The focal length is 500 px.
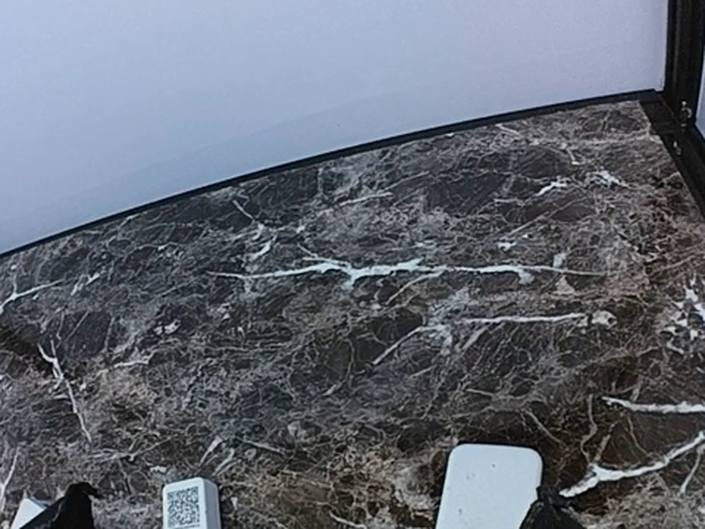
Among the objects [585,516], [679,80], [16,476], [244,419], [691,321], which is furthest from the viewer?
[679,80]

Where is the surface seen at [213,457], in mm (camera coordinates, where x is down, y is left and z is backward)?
(139, 98, -332)

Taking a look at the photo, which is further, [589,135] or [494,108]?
[494,108]

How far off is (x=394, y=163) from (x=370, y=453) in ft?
0.86

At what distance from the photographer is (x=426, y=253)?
1.257 feet

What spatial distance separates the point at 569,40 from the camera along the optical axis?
0.41m

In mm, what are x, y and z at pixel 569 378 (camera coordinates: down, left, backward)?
(69, -136, -289)

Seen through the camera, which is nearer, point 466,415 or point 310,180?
point 466,415

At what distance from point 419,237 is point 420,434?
0.519 feet

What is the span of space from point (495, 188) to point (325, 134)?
189 mm

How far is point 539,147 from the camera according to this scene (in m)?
0.41

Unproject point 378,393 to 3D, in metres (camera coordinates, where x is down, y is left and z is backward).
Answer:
(0.085, -0.018, -0.327)

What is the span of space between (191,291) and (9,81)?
318 millimetres

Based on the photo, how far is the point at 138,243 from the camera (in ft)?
1.69

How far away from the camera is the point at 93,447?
1.208 feet

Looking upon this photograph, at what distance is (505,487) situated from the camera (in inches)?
9.74

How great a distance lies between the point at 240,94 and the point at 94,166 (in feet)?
0.70

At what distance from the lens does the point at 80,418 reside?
0.39 m

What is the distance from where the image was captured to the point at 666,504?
0.734ft

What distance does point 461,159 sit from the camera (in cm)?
43.2

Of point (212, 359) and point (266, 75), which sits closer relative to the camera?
point (212, 359)

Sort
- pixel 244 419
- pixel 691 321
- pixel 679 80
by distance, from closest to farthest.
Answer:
pixel 691 321, pixel 244 419, pixel 679 80

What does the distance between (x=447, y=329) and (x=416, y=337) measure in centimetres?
2.2
